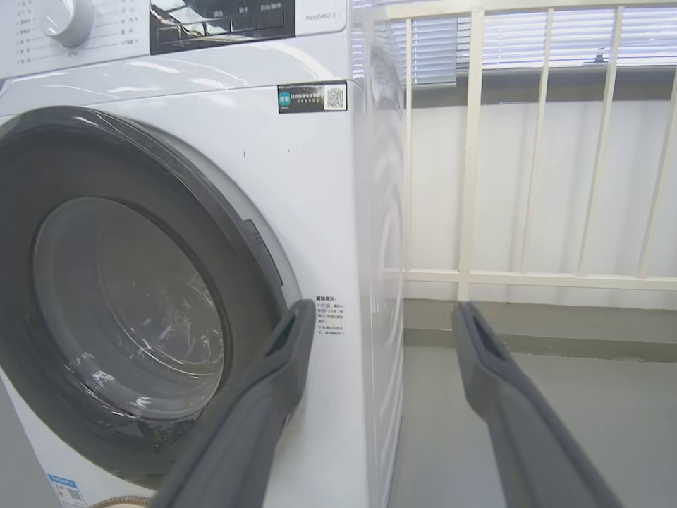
Give me the range from the camera to the point at 348,84. Round it. Reply in plain English. -> The point at 348,84 sits about 0.31 m away.
Out of the point at 567,413 and the point at 479,281, which is closer in? Reply in plain English. -> The point at 567,413, by the look of it.
Does the point at 567,204 sit beyond the 0.52 m mark from the camera? -> Yes
How far does the camera sit from the point at 410,315? Round it. Reply in plain English. -> The camera is 1.19 m from the point at 410,315.
Need the closer of the point at 468,190 and the point at 232,124 to the camera. Reply in plain English. -> The point at 232,124 is closer.
how far between the point at 348,84 and the point at 479,281
Round it. Reply in plain English. -> ~0.99 m
